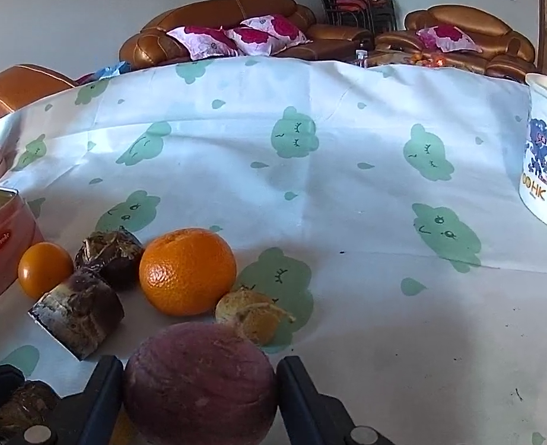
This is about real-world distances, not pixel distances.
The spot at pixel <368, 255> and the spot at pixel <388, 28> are 164.8 inches apart.
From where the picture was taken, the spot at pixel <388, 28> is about 138.6 inches away.
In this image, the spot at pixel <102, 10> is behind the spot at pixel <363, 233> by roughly 76.7 inches.
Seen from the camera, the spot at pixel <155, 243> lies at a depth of 6.7 inches.
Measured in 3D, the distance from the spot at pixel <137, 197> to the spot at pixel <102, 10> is 106.1 inches.
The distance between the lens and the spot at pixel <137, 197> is 10.6 inches.
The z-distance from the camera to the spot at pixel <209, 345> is 3.9 inches.
